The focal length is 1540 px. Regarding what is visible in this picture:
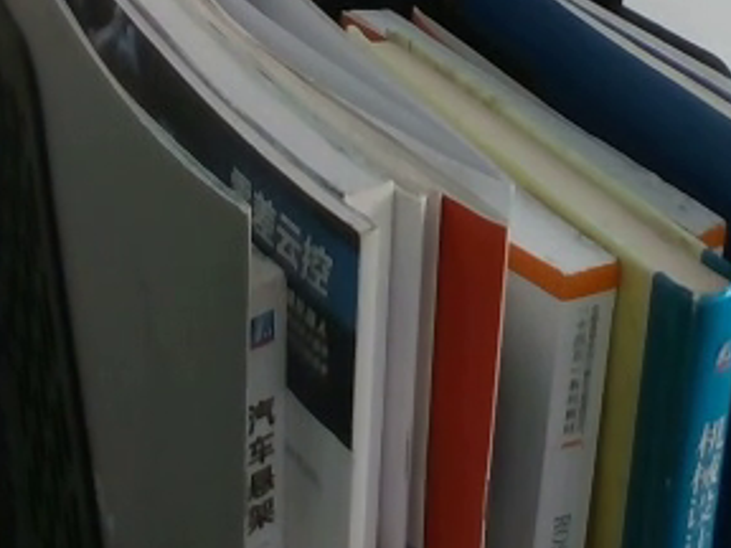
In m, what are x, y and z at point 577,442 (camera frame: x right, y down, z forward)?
(0.055, 0.044, 0.397)

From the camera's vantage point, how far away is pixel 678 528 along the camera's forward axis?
390mm

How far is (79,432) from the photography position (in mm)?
472

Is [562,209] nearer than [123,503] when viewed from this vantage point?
Yes

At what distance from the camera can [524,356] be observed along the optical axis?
386 millimetres

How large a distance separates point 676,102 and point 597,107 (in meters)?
0.040

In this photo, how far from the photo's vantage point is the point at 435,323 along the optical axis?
349 mm

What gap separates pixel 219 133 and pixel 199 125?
1.3cm

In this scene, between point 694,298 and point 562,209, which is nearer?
point 694,298

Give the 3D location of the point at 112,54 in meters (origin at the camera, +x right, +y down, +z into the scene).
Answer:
(-0.068, -0.060, 0.431)

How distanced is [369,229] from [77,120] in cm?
12.9

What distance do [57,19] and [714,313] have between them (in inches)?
7.34

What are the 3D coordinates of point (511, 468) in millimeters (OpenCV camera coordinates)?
(38, 51, 403)

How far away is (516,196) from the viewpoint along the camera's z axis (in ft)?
1.324

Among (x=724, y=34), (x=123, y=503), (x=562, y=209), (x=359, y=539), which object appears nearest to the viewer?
(x=359, y=539)

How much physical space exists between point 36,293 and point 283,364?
163 mm

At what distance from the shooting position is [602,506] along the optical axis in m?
0.406

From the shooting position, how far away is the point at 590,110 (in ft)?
1.573

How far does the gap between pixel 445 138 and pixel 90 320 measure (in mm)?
128

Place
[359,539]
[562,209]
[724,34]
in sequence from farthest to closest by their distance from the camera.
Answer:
[724,34], [562,209], [359,539]

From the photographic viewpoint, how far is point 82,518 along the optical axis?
486 mm

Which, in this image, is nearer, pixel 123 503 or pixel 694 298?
pixel 694 298

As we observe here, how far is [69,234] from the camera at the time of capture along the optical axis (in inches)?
17.60
